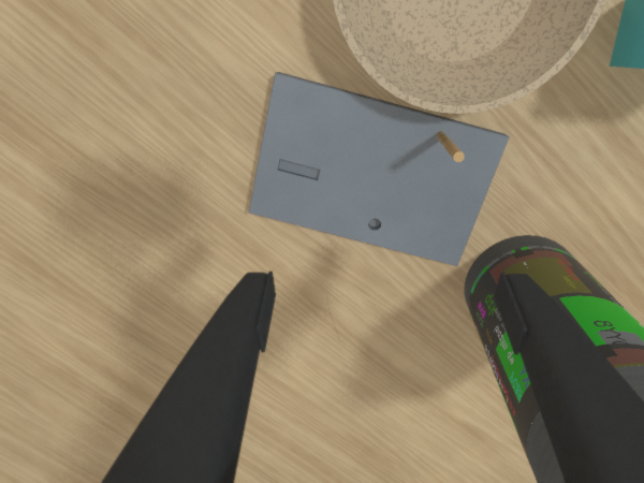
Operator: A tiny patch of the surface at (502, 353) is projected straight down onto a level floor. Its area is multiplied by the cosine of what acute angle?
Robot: 90°
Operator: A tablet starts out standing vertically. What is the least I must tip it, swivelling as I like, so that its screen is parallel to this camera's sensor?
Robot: 66°
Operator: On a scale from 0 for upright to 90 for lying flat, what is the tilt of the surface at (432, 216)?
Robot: 90°
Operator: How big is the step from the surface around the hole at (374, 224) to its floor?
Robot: 0.5 cm
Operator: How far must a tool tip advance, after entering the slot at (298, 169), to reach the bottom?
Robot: 0.4 cm
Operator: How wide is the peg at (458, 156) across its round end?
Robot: 0.4 cm
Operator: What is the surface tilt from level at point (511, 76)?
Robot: 57°
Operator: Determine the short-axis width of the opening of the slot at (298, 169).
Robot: 0.6 cm
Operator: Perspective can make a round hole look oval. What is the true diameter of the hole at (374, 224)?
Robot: 0.7 cm
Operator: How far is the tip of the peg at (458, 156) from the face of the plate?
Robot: 4.7 cm
